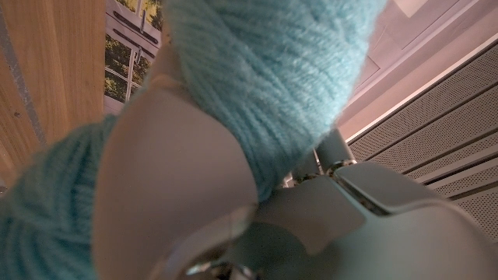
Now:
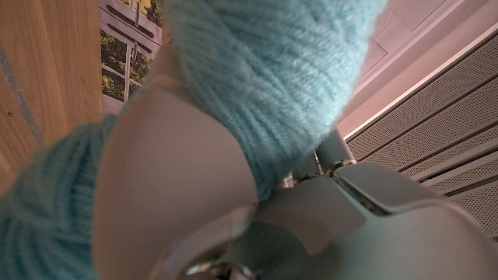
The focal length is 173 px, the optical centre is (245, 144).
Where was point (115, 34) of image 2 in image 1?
[120, 39]
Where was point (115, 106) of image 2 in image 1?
[116, 107]
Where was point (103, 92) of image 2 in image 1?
[106, 93]
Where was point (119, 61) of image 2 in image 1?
[122, 65]
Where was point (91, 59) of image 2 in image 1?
[95, 62]
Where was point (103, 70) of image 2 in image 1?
[106, 72]
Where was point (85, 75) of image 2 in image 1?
[89, 77]
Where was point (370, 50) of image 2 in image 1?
[364, 64]
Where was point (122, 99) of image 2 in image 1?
[123, 101]
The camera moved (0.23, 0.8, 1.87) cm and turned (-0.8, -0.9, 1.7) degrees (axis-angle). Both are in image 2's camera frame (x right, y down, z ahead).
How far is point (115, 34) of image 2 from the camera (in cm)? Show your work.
Same point in image 1: (120, 39)
Lens distortion: small, but non-square pixels can throw off triangulation
Depth ≈ 50.7 cm
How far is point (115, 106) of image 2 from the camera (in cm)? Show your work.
Same point in image 1: (116, 107)
Lens distortion: small
Without the rotation = (116, 107) rotated by (0.8, 0.9, -1.7) degrees = (119, 109)
Disparity in x = 119 - 115 = 4 px, too small to triangulate
Depth ≈ 69.1 cm
